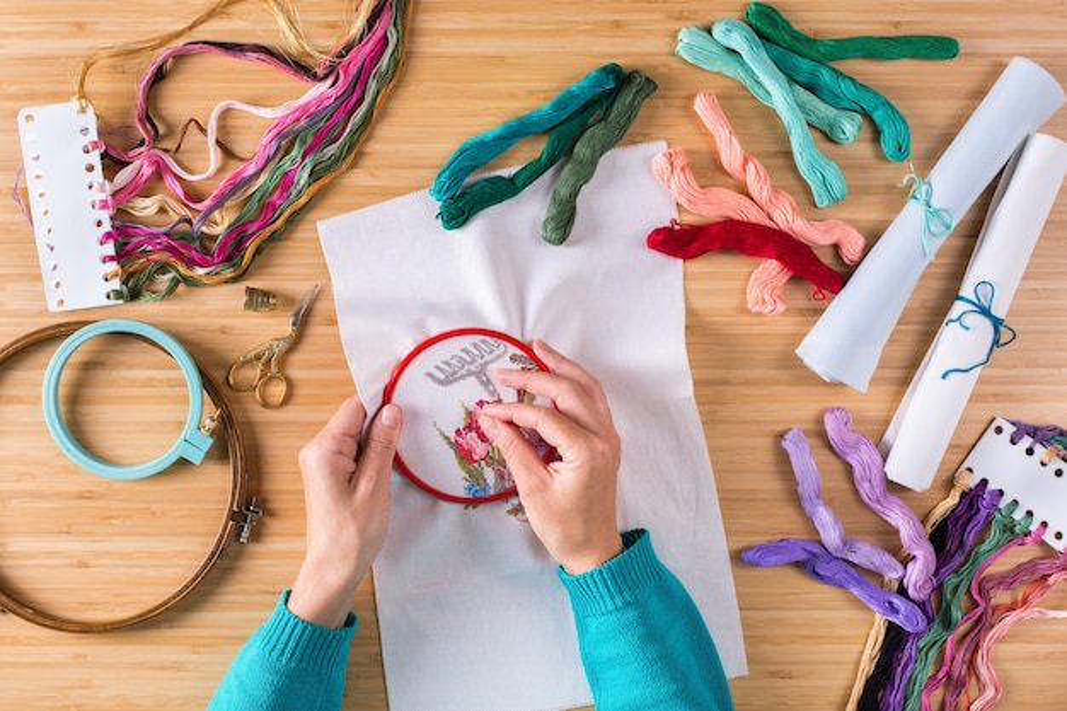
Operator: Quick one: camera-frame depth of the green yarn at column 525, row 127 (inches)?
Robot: 38.3 inches
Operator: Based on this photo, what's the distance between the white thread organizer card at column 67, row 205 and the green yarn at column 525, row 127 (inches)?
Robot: 12.5 inches
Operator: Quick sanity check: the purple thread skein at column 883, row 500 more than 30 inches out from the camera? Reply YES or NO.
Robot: YES
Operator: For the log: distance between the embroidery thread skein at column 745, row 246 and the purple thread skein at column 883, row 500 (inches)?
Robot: 8.0 inches
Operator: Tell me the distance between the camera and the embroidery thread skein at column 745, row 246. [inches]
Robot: 38.8 inches
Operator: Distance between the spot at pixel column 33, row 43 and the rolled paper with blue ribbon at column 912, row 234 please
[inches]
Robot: 24.5 inches
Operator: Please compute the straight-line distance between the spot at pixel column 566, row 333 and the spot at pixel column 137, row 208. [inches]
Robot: 12.1 inches
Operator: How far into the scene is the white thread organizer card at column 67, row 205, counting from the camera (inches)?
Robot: 37.7 inches
